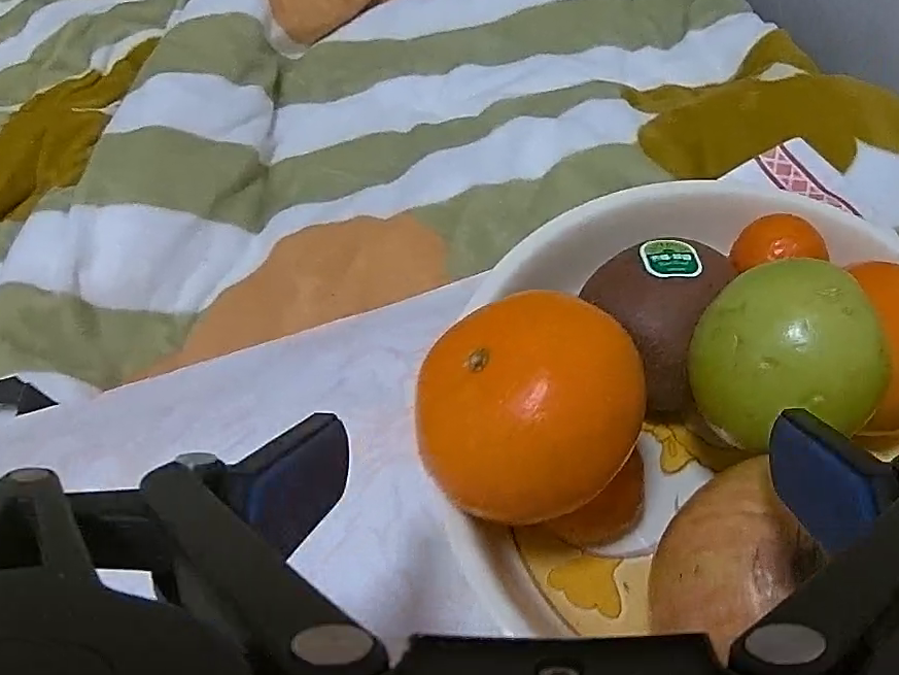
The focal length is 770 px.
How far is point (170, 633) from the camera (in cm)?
5.8
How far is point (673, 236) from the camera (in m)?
0.277
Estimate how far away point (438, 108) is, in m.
0.627
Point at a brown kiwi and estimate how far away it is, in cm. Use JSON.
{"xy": [655, 287], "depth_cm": 23.2}
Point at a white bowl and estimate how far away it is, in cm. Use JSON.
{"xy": [558, 254], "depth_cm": 25.5}
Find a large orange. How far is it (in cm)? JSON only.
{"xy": [529, 407], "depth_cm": 17.0}
